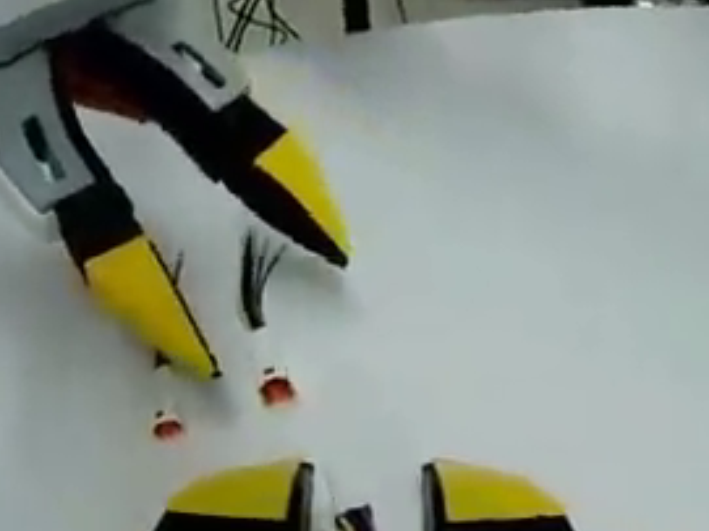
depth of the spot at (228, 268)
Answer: Around 9.2 inches.
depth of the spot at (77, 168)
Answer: Around 6.3 inches.
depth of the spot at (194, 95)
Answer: Around 7.0 inches.
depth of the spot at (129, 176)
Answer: Around 12.5 inches.
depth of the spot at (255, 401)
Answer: Around 6.8 inches.
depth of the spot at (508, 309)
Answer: Around 7.8 inches.
